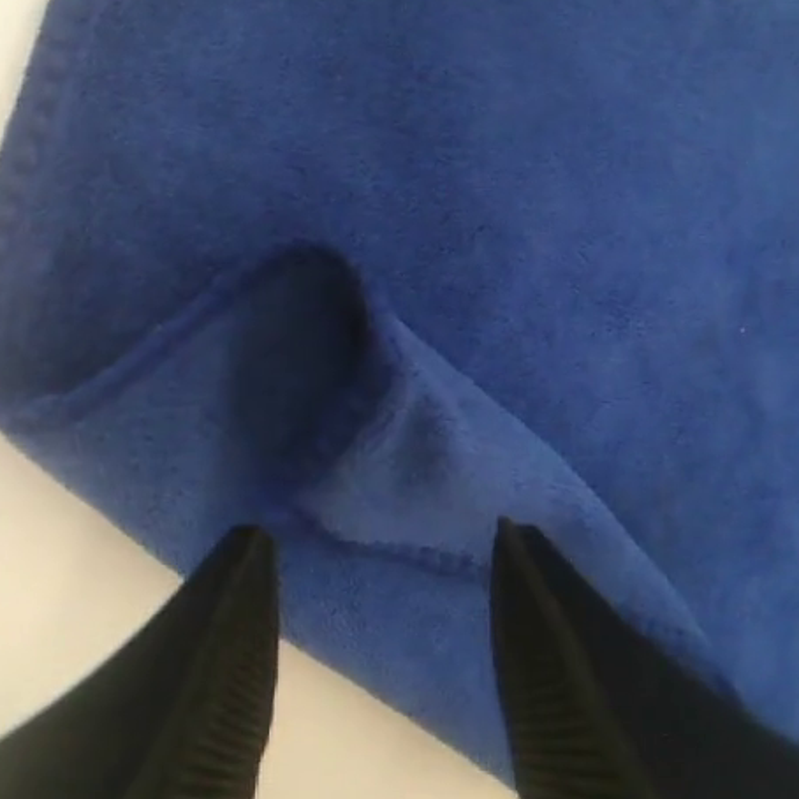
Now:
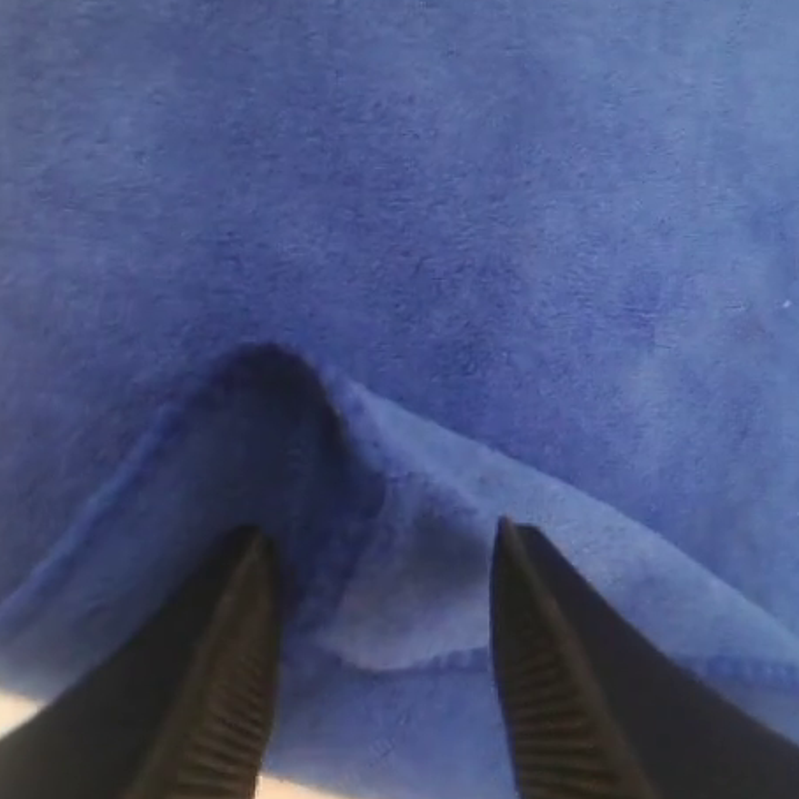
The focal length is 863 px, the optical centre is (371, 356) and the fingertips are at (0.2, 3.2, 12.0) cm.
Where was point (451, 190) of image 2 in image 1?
[488, 159]
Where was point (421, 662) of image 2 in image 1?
[380, 543]
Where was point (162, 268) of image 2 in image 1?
[240, 162]
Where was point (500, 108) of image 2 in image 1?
[543, 101]
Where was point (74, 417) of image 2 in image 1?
[142, 267]
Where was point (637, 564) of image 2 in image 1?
[572, 508]
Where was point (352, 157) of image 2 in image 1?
[414, 110]
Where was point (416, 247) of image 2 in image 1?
[449, 200]
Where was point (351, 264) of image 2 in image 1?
[392, 200]
